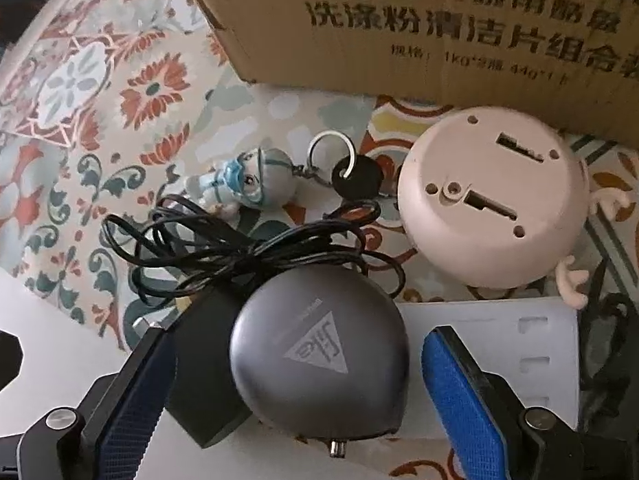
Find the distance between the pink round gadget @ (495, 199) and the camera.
0.129 metres

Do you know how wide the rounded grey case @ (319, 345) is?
0.052 metres

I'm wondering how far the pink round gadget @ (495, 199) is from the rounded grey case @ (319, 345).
0.074 metres

